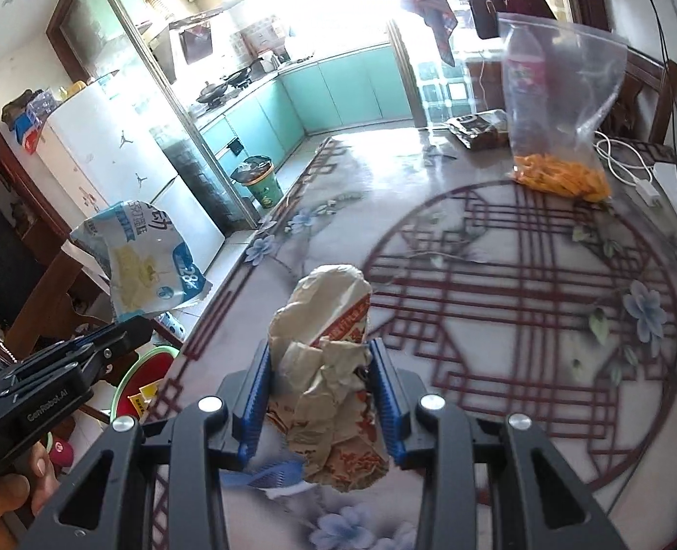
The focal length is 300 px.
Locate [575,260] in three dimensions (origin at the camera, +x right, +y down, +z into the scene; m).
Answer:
(0.286, -0.017, 0.277)

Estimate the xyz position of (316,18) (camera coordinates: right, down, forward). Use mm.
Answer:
(-170, -2529, 2138)

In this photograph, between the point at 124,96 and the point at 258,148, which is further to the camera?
the point at 258,148

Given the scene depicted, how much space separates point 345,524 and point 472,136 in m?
0.58

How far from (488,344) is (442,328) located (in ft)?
0.17

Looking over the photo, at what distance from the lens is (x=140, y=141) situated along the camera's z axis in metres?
1.32

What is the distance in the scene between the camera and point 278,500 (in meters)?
0.23

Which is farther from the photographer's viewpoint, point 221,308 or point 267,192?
point 267,192

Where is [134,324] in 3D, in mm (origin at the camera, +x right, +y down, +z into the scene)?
(-126, 32, 154)

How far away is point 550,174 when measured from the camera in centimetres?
33.7

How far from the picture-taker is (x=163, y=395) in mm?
356

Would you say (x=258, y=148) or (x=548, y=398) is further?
(x=258, y=148)

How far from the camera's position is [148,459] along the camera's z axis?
0.06m

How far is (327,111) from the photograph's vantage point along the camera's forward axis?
2.56 meters

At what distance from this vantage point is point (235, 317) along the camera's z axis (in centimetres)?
41.0

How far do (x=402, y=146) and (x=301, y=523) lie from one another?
2.081 ft

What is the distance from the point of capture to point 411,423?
0.246ft

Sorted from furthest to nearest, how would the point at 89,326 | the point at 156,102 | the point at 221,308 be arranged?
1. the point at 156,102
2. the point at 89,326
3. the point at 221,308

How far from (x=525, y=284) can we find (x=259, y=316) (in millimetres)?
337

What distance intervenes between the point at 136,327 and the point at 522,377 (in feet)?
1.03

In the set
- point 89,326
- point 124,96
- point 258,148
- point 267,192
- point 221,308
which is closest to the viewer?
point 221,308

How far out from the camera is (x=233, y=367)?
1.154ft
